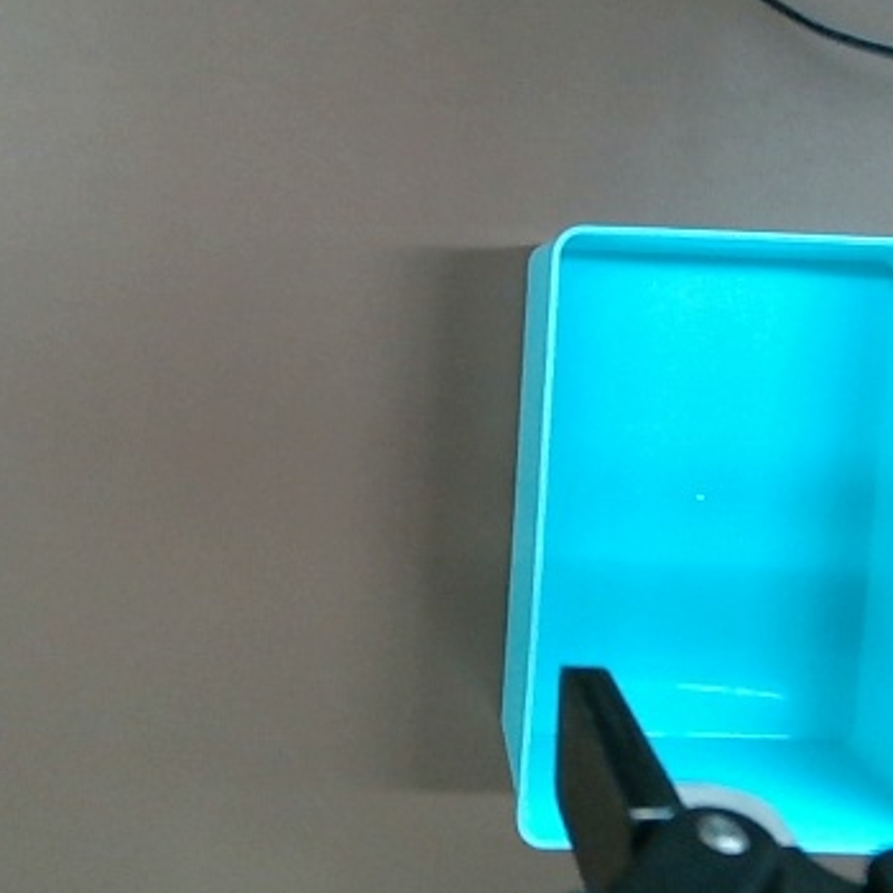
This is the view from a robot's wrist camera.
Query: How far to the side of the end effector does the box near (x=537, y=552) lie? Use a full sentence.
Result: Laterally, the box near (x=537, y=552) lies away from the gripper tips by 11.4 centimeters right.
Query: How far in the gripper's pointing direction does the box near (x=537, y=552) lie beyond the fingertips? Use a full sentence.
Result: Along the gripper's pointing direction, the box near (x=537, y=552) lies ahead of the fingertips by 32.7 centimeters.
